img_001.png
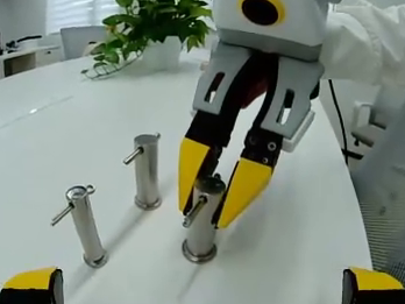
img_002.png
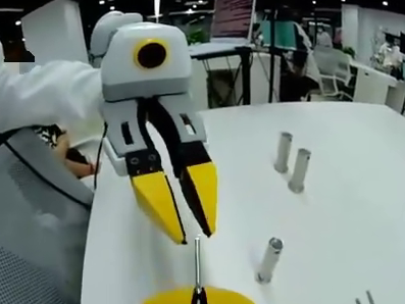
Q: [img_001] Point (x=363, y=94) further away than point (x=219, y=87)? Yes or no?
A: yes
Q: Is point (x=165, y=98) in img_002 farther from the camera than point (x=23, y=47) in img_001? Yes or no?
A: no
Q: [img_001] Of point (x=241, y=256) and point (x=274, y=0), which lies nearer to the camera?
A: point (x=274, y=0)
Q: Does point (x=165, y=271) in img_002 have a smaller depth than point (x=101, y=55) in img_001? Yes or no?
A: yes
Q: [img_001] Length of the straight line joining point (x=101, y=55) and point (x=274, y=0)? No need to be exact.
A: around 695 mm
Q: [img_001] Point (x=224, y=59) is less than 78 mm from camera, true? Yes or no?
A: no
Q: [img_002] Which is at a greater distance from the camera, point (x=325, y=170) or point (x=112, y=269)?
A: point (x=325, y=170)
